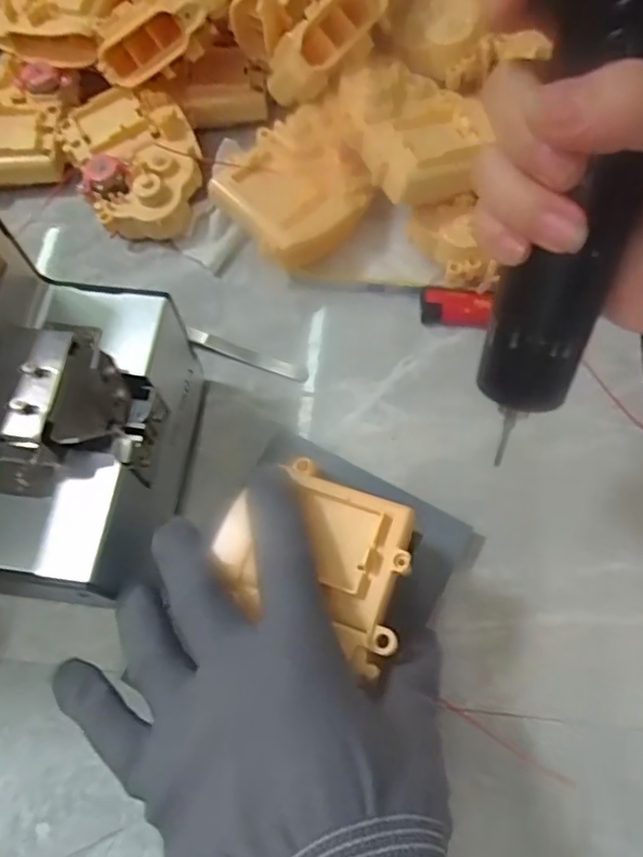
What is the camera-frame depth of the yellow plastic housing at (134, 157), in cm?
37.7
